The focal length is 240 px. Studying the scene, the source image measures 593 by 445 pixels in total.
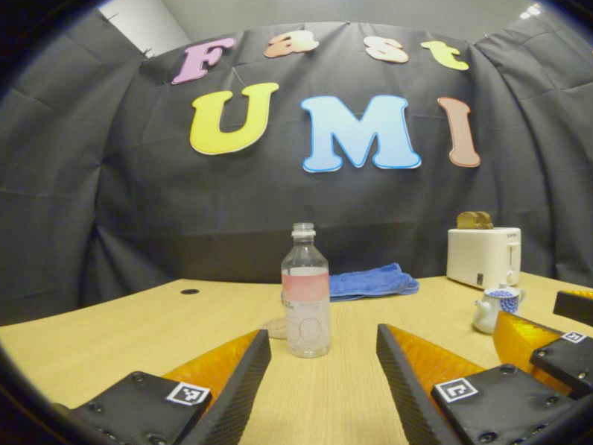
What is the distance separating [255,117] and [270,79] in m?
0.215

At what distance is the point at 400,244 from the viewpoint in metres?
0.698

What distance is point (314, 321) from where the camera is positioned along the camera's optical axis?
29.0cm

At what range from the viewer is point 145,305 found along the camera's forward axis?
0.514 meters

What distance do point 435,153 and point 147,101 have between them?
1.279 meters

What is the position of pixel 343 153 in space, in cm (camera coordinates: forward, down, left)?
(72.3, -25.4, -14.9)

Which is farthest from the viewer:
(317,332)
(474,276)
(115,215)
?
(115,215)

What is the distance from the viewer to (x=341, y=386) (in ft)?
0.715

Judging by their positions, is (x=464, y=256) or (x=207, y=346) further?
(x=464, y=256)

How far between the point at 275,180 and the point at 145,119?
733mm

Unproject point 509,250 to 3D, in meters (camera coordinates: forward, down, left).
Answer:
(0.399, 0.073, -0.509)

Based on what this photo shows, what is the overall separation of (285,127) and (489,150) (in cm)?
78.9

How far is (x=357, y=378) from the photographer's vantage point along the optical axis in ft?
0.758

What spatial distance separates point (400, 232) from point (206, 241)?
2.101ft

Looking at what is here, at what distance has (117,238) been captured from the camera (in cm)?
80.4

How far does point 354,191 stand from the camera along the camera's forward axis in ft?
2.344

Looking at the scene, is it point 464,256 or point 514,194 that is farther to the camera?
point 514,194

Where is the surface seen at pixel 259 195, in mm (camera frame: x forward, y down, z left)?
(751, -97, 119)

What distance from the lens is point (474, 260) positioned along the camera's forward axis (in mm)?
486

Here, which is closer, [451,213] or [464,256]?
[464,256]

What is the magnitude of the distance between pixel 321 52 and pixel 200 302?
1135mm

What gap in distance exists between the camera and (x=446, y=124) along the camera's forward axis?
687 mm

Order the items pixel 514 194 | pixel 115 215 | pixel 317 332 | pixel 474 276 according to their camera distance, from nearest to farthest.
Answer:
pixel 317 332 < pixel 474 276 < pixel 514 194 < pixel 115 215
